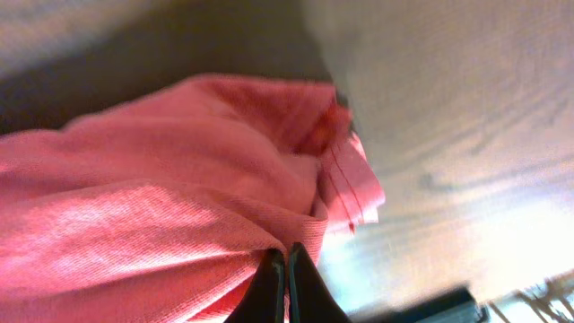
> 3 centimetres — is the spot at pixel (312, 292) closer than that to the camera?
nope
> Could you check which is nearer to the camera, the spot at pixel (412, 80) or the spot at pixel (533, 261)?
the spot at pixel (412, 80)
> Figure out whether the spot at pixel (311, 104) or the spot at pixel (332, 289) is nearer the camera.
the spot at pixel (311, 104)
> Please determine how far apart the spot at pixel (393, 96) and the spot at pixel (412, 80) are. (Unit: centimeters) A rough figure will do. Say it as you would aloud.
two centimetres
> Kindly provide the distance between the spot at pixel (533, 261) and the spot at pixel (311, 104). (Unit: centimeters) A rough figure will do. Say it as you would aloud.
thirty-nine centimetres
